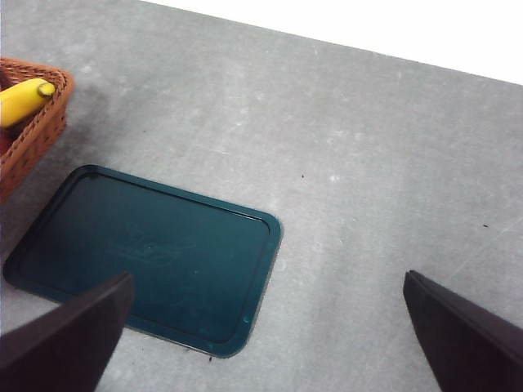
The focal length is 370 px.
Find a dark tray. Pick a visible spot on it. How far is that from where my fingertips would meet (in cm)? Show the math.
Where the fingertips would meet: pixel (271, 283), depth ~ 12.3 cm
Dark tray: pixel (146, 256), depth ~ 40.3 cm
Ahead = object depth - fingertip depth = 40.3 - 12.3 = 28.0 cm
Right of the fingertips ~ -13.3 cm
Down from the fingertips ~ 3.8 cm
Straight-line distance = sqrt(ahead**2 + right**2 + down**2) = sqrt(28.0**2 + (-13.3)**2 + 3.8**2) = 31.2 cm
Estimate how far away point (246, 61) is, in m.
0.599
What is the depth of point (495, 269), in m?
0.417
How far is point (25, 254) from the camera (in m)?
0.397
